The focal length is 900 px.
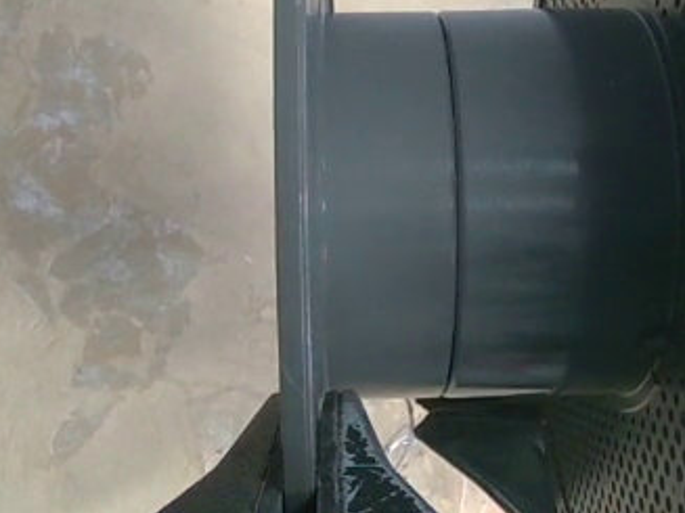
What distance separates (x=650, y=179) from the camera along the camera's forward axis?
0.137 m

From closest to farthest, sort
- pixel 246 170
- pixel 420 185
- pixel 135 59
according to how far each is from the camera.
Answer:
pixel 420 185 → pixel 135 59 → pixel 246 170

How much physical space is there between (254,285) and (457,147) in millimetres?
307

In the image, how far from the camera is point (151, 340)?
1.243 feet

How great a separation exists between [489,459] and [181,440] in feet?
0.515

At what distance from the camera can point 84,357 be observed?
0.350 m

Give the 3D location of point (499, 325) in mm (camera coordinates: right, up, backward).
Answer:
(25, -11, -141)

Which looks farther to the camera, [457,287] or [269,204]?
[269,204]

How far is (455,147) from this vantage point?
0.136 m

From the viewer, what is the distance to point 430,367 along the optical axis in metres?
0.146

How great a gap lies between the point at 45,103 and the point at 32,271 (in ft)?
0.216

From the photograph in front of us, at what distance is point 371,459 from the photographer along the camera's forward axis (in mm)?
109

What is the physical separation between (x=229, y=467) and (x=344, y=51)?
66 mm

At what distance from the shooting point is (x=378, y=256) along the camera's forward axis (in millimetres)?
134

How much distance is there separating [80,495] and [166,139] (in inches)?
6.09

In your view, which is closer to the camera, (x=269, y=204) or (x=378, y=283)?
(x=378, y=283)

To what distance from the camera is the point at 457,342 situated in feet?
0.466

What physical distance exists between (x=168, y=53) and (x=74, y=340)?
0.459 ft

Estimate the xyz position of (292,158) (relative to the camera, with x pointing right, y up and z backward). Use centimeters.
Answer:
(-0.5, 1.0, -9.4)

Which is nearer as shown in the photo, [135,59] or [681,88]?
[681,88]

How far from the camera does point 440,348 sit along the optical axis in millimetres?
143

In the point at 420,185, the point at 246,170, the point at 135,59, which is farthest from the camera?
the point at 246,170

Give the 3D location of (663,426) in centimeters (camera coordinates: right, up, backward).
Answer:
(5.3, -2.8, -14.7)
